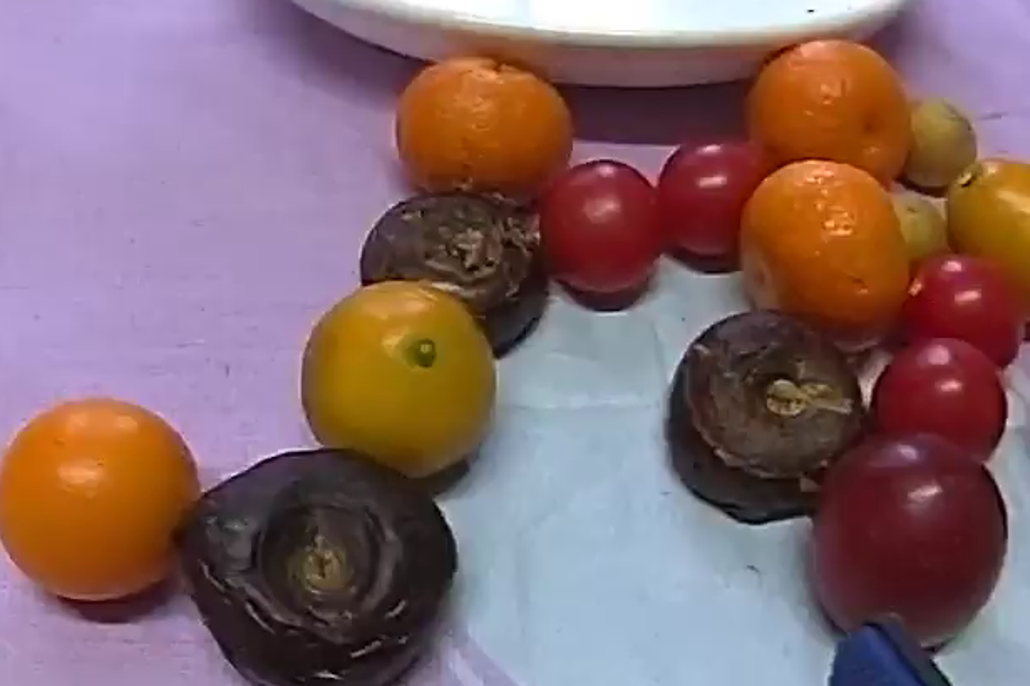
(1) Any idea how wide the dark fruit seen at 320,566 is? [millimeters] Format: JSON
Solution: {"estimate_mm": 44}
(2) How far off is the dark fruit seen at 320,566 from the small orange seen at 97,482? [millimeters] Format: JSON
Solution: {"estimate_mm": 42}
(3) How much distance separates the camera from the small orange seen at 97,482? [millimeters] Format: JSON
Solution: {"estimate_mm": 173}
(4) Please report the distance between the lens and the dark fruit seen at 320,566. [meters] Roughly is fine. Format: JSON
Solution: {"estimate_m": 0.17}
